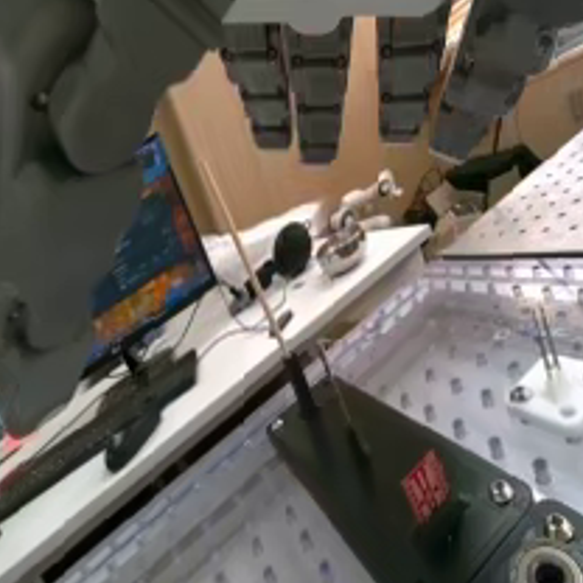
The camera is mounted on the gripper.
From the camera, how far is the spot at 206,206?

approximately 8.5 ft

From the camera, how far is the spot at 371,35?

approximately 9.8 ft

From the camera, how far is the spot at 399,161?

approximately 10.3 ft

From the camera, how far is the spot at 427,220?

approximately 9.7 ft

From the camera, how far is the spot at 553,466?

approximately 0.6 ft

